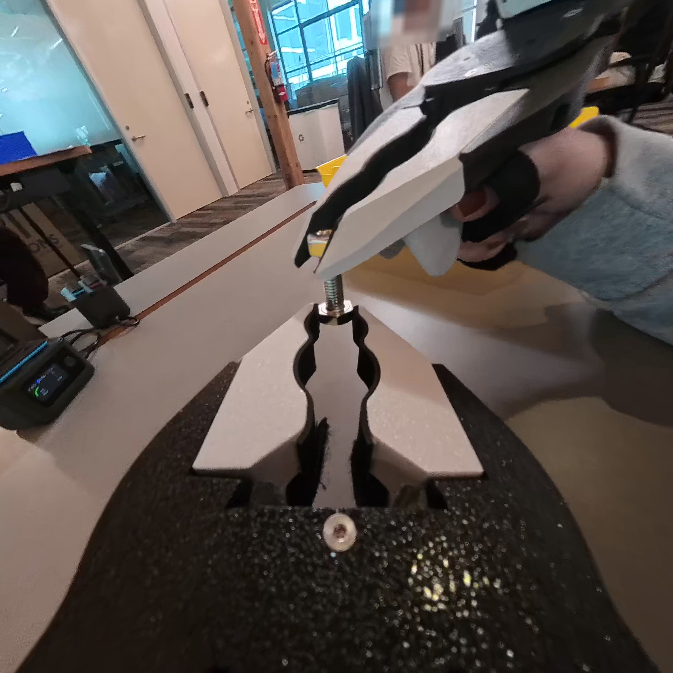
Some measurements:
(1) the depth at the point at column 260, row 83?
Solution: 295.4 cm
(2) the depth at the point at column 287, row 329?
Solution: 11.2 cm
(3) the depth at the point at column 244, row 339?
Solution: 30.2 cm
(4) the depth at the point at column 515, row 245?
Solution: 18.6 cm
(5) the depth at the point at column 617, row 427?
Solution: 16.3 cm
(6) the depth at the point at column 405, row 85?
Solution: 161.7 cm
